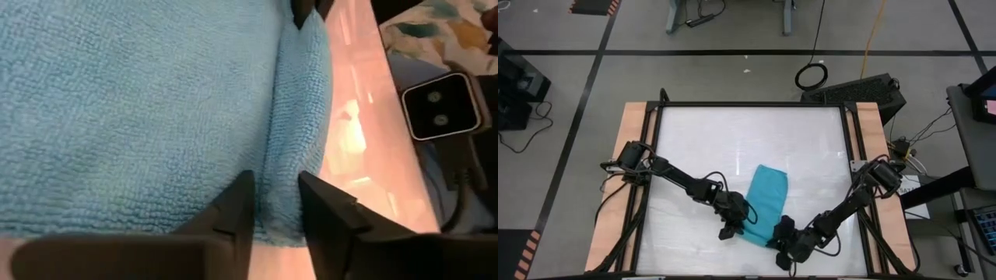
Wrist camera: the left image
What planar move lines the claw up with the towel at (140, 109), no forward motion? Round it. Write numbers in words.
left five centimetres, then up three centimetres
